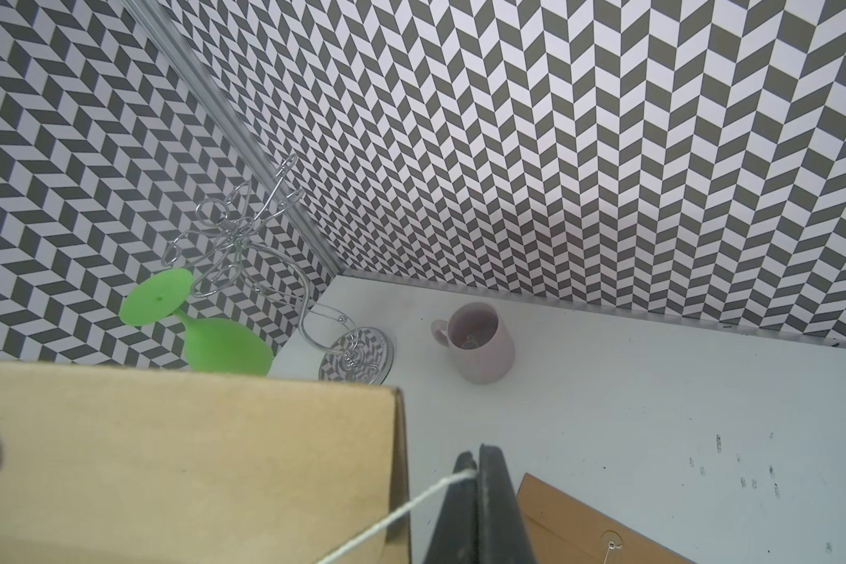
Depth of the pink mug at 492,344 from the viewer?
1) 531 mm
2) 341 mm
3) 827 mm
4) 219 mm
1
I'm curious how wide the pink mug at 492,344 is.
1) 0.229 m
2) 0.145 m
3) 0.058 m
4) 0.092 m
4
